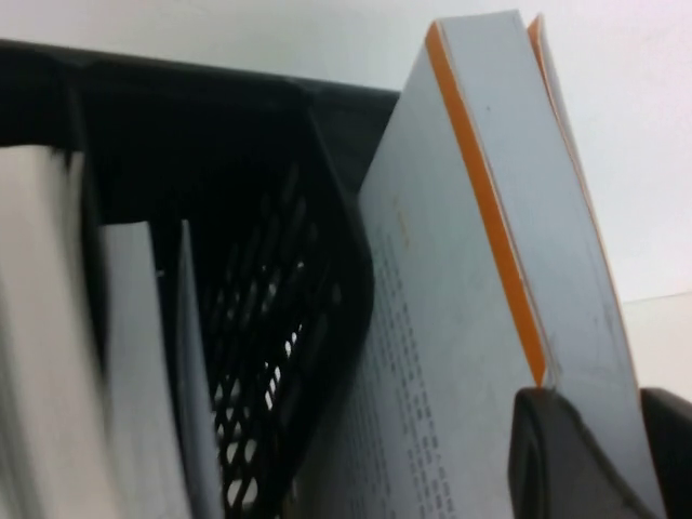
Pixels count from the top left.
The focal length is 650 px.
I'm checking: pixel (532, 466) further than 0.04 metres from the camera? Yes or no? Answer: Yes
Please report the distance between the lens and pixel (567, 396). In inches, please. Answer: 4.3 inches
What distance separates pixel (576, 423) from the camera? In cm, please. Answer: 9.6 centimetres
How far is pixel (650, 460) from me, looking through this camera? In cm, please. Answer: 10.5 centimetres
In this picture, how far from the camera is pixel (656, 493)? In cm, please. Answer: 10.3 centimetres
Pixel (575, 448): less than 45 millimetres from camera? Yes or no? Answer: No
